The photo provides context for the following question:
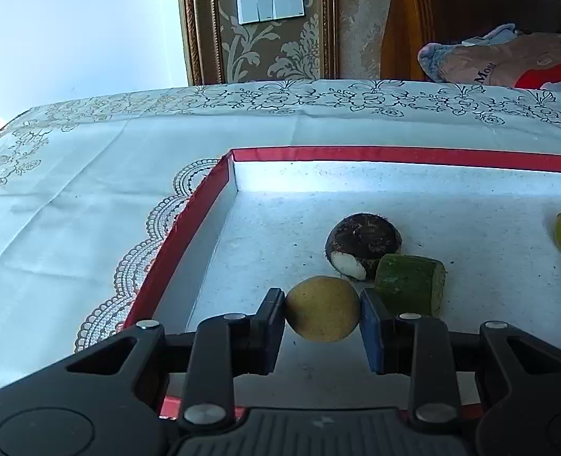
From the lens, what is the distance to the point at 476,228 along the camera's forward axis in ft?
0.783

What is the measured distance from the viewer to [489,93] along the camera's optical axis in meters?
0.474

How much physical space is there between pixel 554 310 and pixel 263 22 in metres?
0.820

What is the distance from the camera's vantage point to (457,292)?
20.0 cm

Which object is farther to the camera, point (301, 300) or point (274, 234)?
point (274, 234)

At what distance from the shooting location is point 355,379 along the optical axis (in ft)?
0.544

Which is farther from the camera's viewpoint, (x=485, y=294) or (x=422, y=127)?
(x=422, y=127)

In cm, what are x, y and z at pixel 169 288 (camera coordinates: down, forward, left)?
(3.1, 19.5, 5.7)

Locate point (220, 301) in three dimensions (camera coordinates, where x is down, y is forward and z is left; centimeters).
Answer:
(4.0, 21.1, 3.3)

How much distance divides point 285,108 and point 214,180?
0.218 meters

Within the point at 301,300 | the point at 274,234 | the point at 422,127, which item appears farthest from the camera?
the point at 422,127

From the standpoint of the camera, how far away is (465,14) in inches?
42.73

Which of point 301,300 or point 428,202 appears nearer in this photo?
point 301,300

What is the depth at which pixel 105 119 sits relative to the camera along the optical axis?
0.466 meters

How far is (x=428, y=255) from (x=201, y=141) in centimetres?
25.0

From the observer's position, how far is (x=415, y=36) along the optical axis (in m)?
0.986

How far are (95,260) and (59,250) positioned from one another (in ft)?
0.129

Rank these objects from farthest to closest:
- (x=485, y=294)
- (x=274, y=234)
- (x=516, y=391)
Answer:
1. (x=274, y=234)
2. (x=485, y=294)
3. (x=516, y=391)

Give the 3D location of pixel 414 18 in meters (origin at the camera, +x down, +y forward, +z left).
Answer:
(-0.594, 0.959, -0.370)

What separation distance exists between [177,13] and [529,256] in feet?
2.412

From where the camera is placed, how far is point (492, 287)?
0.198 metres

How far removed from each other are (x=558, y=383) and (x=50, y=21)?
33.00 inches

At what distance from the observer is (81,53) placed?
2.145ft
